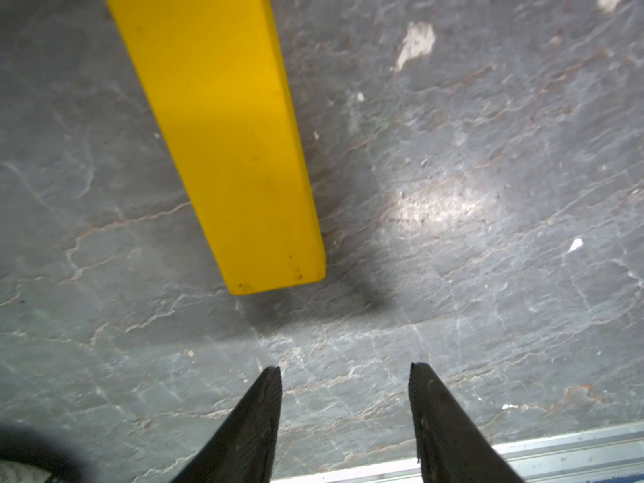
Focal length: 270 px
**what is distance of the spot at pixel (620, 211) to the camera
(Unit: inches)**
3.5 in

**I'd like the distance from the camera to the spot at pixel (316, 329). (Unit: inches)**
4.4 in

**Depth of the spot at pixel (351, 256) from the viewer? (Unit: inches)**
3.8 in

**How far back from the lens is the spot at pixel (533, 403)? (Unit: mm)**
136 mm

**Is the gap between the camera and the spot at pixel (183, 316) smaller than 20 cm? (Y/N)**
Y

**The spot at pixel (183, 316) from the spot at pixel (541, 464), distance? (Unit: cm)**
21.8 cm

